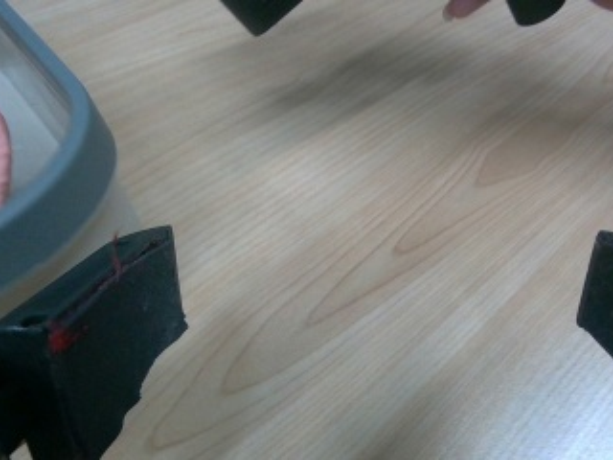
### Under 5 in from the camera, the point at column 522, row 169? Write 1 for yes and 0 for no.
0

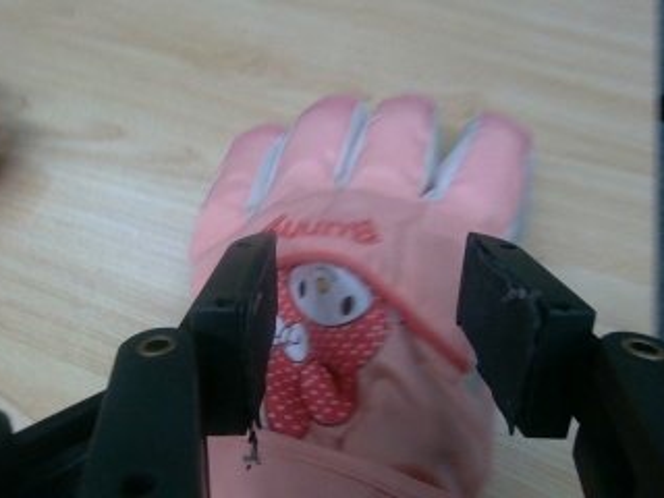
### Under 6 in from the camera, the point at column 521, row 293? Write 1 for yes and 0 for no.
1

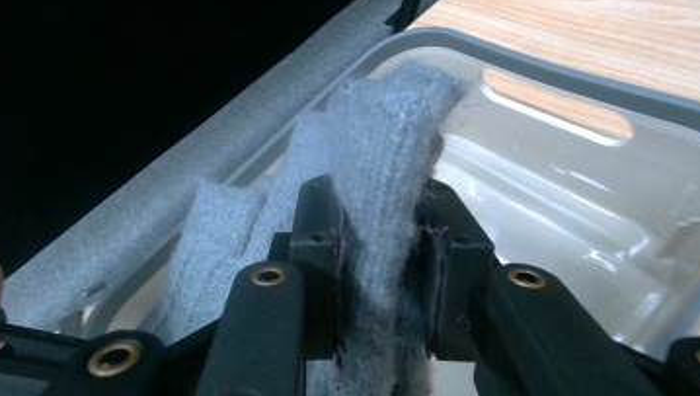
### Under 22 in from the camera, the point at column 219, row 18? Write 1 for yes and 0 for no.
0

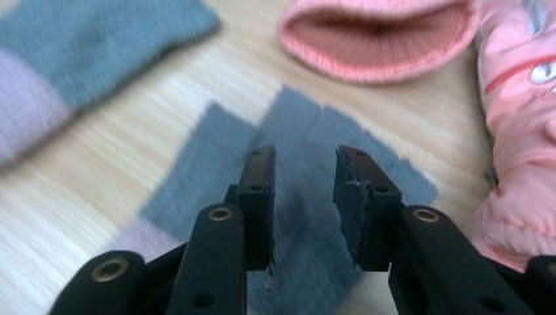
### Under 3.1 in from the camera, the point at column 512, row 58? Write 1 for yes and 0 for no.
0

